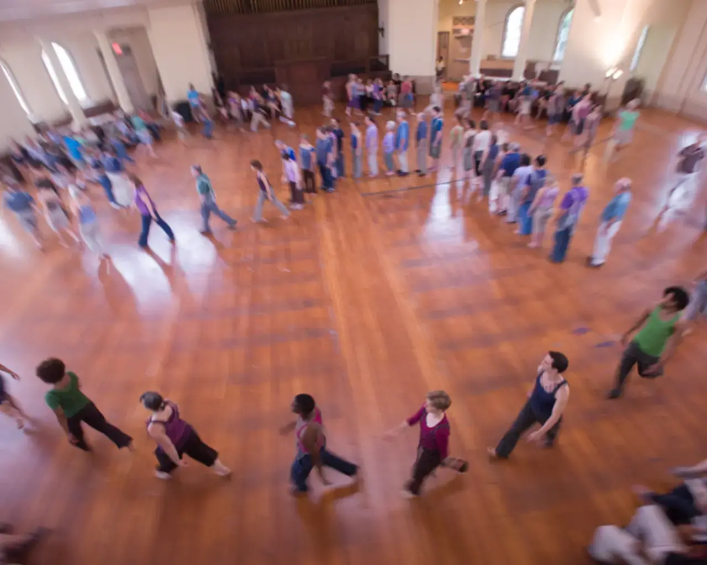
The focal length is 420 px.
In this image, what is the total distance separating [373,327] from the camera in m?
5.60

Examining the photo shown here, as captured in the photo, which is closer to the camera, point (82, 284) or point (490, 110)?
point (82, 284)

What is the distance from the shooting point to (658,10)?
37.6 feet

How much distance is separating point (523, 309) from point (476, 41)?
474 inches

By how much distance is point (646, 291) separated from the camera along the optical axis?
231 inches

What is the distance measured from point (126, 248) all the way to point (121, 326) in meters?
2.32

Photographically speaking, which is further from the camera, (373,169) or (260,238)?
(373,169)

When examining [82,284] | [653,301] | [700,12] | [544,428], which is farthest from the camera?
[700,12]

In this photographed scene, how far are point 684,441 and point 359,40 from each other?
15.8 metres

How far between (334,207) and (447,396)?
6.03 metres

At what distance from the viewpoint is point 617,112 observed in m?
12.5

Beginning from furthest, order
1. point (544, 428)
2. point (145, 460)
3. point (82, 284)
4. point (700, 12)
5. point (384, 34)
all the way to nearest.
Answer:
1. point (384, 34)
2. point (700, 12)
3. point (82, 284)
4. point (145, 460)
5. point (544, 428)

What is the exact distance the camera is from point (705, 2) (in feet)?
36.8

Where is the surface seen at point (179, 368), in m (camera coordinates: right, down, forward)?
(-2.16, 1.07, 5.22)

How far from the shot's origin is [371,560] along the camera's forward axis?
338cm

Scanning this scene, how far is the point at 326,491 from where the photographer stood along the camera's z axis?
3.85 metres

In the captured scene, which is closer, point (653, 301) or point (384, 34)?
point (653, 301)

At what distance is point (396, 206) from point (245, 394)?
5009 mm

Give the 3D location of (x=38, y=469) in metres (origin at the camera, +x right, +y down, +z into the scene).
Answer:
(-3.15, 1.87, 4.21)

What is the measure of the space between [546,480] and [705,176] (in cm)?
858

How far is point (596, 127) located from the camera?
32.9 ft

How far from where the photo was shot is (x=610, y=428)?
4.20 m

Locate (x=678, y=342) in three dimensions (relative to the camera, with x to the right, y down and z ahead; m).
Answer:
(2.96, 0.55, 3.83)
